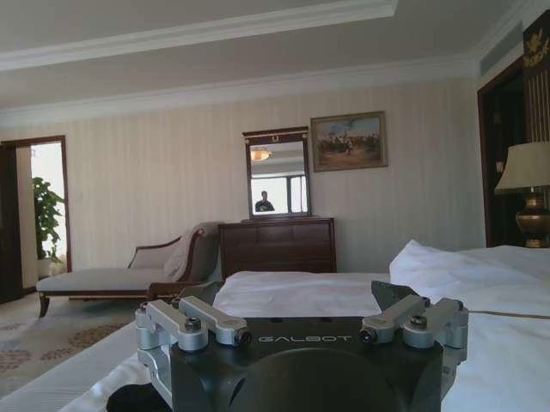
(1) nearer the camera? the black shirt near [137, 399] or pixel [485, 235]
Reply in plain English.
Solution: The black shirt near [137, 399], I think.
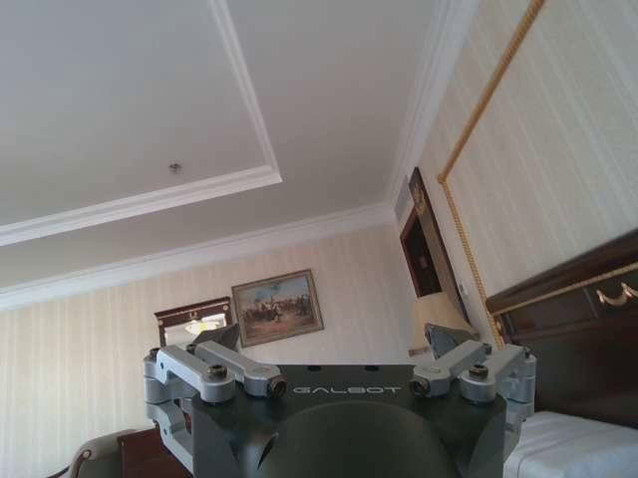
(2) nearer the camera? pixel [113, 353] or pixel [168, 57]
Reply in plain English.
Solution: Pixel [168, 57], I think.
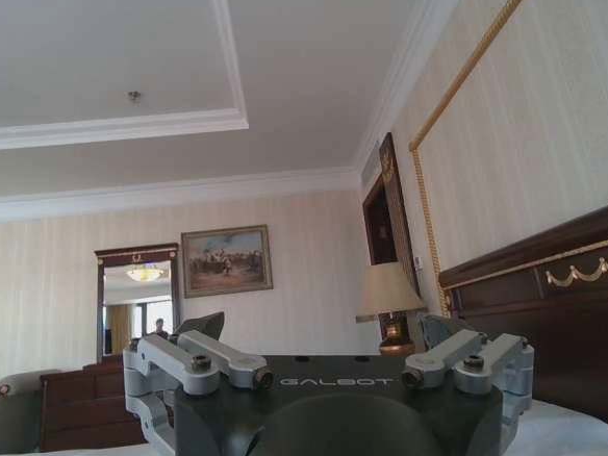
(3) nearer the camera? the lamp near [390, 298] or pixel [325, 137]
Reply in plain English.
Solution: The lamp near [390, 298], I think.
